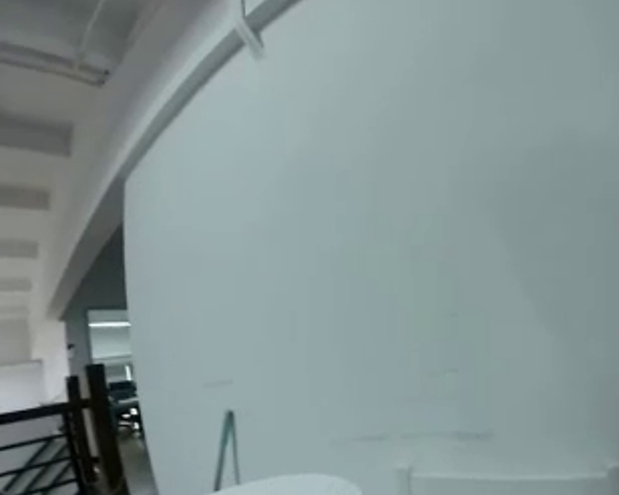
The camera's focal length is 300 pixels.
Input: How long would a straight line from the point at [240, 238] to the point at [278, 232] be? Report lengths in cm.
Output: 13.9cm.
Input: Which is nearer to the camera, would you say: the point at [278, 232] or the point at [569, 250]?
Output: The point at [569, 250].
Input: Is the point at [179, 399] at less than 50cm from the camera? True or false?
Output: False.
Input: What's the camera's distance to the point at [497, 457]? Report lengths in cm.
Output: 33.3cm.
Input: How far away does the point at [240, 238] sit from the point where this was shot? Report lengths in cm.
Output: 80.5cm.
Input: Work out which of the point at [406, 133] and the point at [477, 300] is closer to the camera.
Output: The point at [477, 300].
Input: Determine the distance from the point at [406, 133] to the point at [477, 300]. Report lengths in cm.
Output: 32.7cm.
